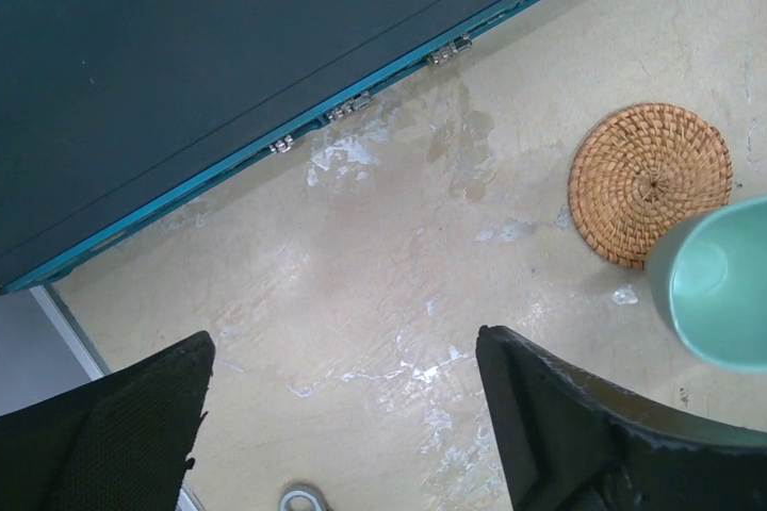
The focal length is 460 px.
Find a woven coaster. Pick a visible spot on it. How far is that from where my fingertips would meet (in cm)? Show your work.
Where the fingertips would meet: pixel (352, 337), depth ≈ 14.8 cm
Woven coaster: pixel (650, 172), depth ≈ 29.5 cm
Forward = object depth − fingertip depth = 29.5 − 14.8 = 14.7 cm
Right of the fingertips ≈ 18.6 cm
Down from the fingertips ≈ -8.1 cm
Total distance = √(forward² + right² + down²) = √(14.7² + 18.6² + (-8.1)²) = 25.1 cm
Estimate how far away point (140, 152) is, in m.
0.25
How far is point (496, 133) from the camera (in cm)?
29.6
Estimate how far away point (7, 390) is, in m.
0.28
